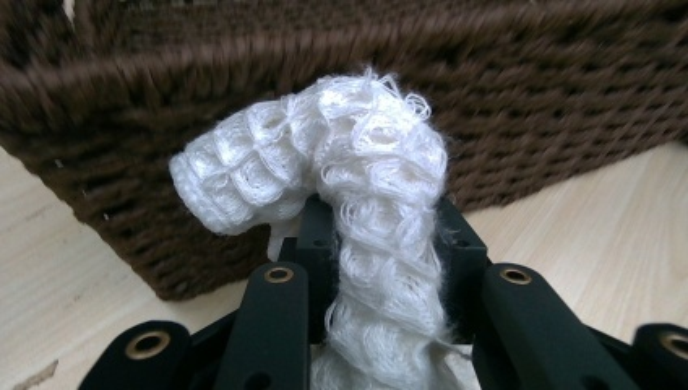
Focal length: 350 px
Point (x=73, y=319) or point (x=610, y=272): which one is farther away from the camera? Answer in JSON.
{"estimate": "point (x=610, y=272)"}
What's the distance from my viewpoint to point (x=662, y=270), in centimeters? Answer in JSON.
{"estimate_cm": 19.6}
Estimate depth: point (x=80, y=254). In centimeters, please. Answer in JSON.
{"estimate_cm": 17.6}
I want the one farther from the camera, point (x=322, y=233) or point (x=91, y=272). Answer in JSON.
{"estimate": "point (x=91, y=272)"}
